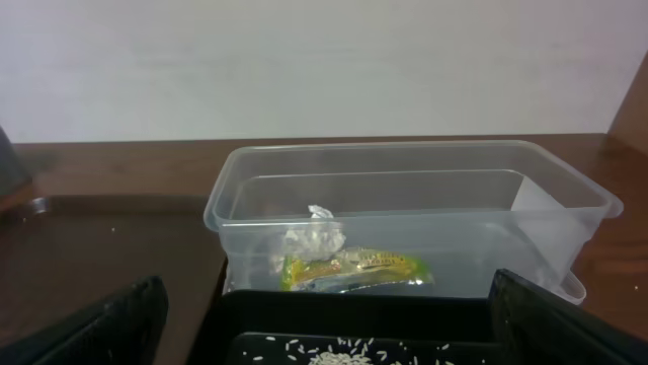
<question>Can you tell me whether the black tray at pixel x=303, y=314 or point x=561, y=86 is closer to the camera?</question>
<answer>black tray at pixel x=303, y=314</answer>
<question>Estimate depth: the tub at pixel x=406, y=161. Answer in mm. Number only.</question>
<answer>351</answer>
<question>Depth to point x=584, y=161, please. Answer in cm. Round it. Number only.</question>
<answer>52</answer>
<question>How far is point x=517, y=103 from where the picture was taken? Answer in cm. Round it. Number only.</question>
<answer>60</answer>
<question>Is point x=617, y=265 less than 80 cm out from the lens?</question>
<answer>Yep.</answer>
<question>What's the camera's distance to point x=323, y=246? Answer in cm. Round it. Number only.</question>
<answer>26</answer>
